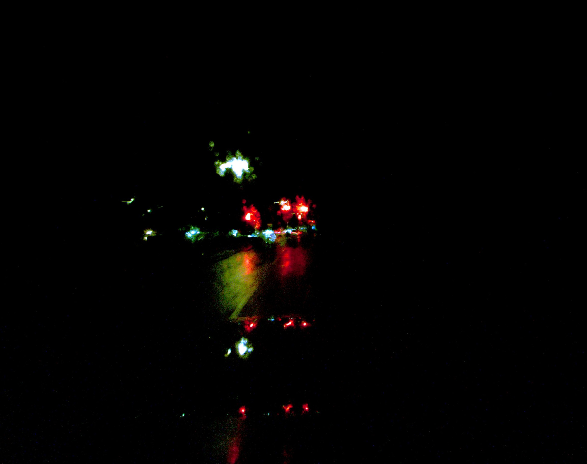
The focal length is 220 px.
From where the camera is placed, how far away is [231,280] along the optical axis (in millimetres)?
6765

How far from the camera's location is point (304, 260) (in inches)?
446

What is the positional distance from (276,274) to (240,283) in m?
1.58

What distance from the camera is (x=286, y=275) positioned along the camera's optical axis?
295 inches

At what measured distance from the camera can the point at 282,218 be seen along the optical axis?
185 ft

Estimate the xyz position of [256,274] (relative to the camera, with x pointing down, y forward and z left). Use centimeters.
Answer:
(148, 754, 139)

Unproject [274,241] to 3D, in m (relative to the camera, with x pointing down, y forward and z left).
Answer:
(2.80, 56.19, 6.01)

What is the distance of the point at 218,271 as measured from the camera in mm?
8177

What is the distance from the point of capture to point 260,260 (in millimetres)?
11185

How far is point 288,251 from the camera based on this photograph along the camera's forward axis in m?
15.7

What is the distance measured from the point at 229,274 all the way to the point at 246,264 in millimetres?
2322

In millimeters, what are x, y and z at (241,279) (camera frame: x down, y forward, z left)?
(1497, 6801, 1728)

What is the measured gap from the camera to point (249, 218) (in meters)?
34.7

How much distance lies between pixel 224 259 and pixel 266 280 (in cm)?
532

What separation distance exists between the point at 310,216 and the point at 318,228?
9.96 feet

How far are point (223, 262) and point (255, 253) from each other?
408 centimetres

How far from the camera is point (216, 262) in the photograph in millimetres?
10414
